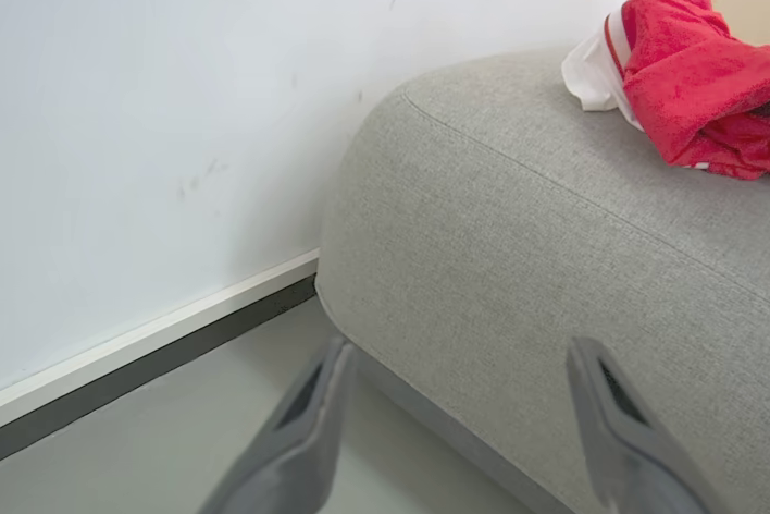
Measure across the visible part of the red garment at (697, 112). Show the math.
Actual size ≈ 8.6 cm
Edges: (666, 161), (742, 42)
Size in pixels = √((742 − 666)² + (161 − 42)²) = 141 px
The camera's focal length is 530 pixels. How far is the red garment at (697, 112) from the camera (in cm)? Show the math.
Depth = focal length × actual size / size in pixels = 530 × 8.6 / 141 = 32.3 cm
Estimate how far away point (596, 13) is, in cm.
92.9
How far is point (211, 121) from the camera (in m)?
0.449
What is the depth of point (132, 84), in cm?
37.8
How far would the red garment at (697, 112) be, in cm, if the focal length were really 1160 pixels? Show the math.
Depth = focal length × actual size / size in pixels = 1160 × 8.6 / 141 = 70.8 cm
